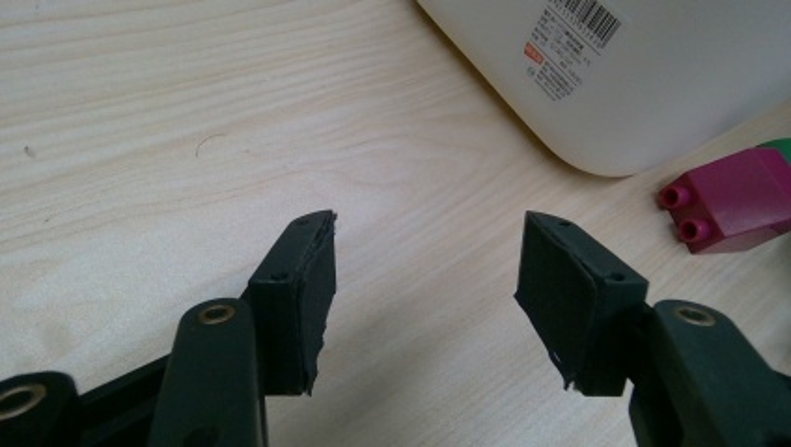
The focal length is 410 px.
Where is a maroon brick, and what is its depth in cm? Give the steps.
Pixel: (734, 198)
Edge pixels: (715, 160), (749, 249)
Size in pixels = sqrt((749 - 715)^2 + (249 - 160)^2) = 95 px
Actual size ≈ 3.9 cm
Distance from the camera = focal length * actual size / size in pixels = 410 * 3.9 / 95 = 16.8 cm
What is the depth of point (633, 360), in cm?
7.1
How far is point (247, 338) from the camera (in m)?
0.062
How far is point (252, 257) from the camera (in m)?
0.131
